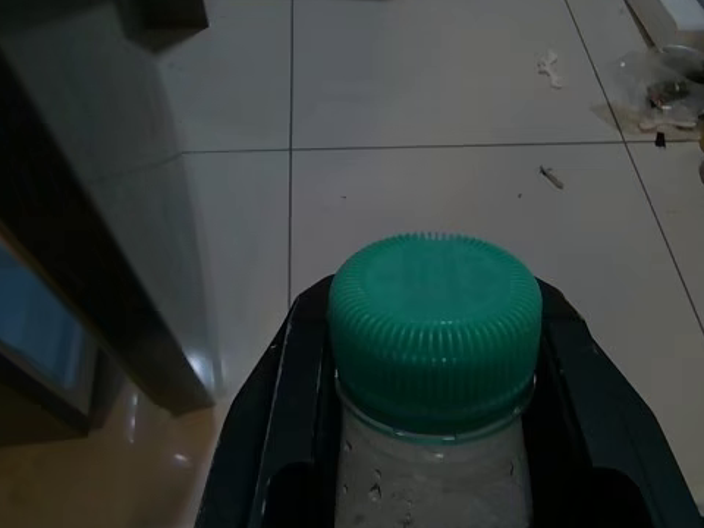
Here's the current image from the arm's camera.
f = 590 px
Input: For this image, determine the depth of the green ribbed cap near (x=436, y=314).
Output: Roughly 66mm from the viewpoint.
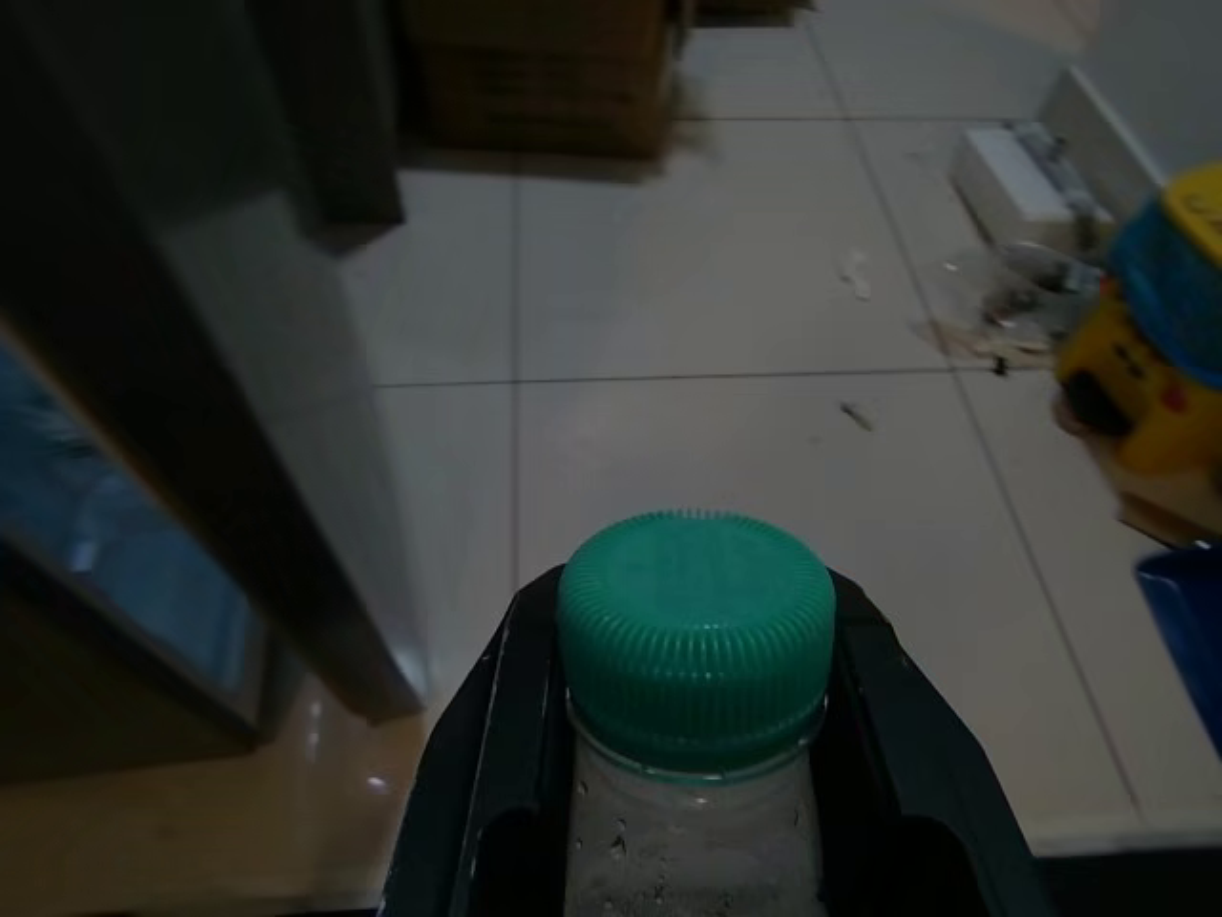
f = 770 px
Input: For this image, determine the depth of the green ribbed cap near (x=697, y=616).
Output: Roughly 66mm from the viewpoint.
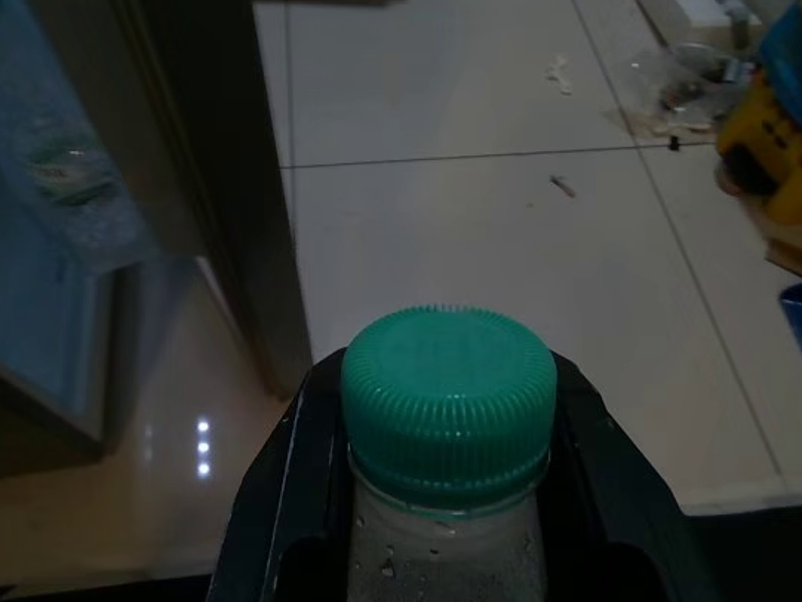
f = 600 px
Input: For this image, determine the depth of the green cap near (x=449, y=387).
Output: Roughly 65mm from the viewpoint.
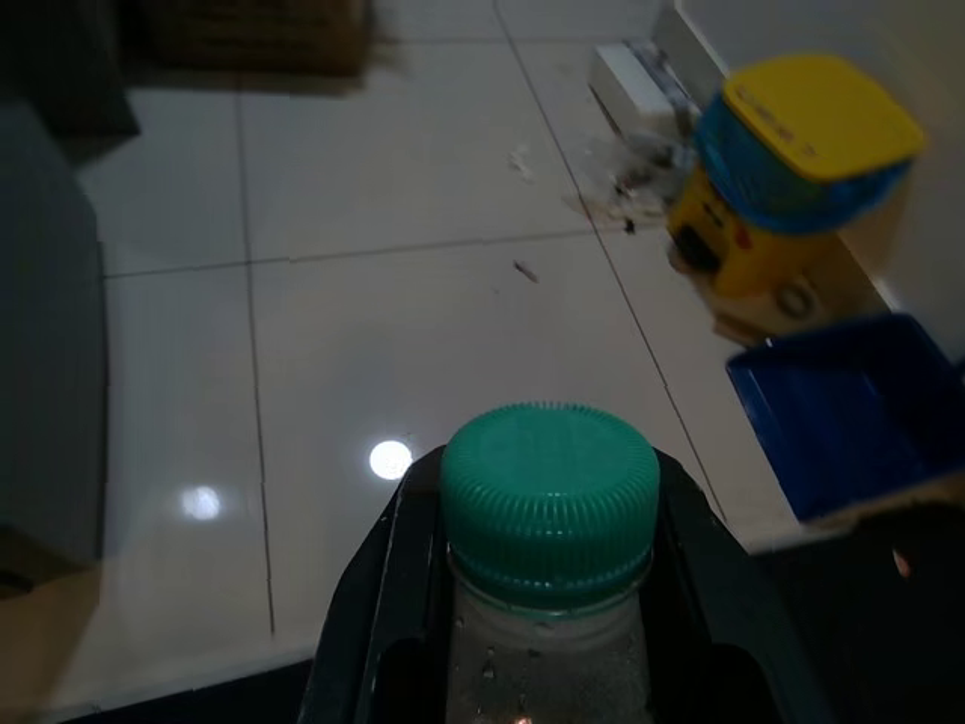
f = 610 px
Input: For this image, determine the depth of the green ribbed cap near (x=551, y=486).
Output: Roughly 65mm from the viewpoint.
